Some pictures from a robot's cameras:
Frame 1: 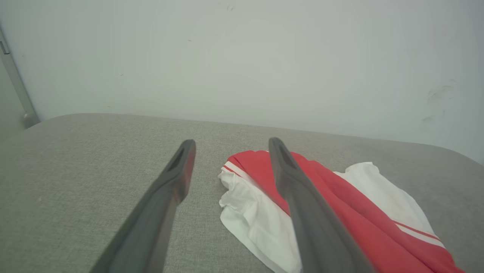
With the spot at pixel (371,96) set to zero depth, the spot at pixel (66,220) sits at -414 mm.
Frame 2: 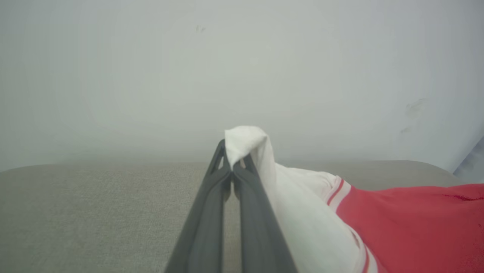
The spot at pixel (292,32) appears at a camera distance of 436 mm.
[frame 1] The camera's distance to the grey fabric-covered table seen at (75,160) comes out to 273 mm.
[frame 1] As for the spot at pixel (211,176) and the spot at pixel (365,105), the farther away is the spot at pixel (365,105).
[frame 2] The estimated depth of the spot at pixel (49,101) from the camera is 437 mm.
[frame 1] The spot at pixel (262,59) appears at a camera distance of 545 mm.
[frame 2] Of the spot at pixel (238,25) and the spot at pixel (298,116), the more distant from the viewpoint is the spot at pixel (298,116).
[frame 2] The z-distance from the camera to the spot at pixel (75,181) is 307 mm.
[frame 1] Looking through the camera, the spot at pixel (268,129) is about 439 mm away.
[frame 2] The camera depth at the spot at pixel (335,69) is 494 mm.
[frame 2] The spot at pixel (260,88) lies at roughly 488 mm from the camera.
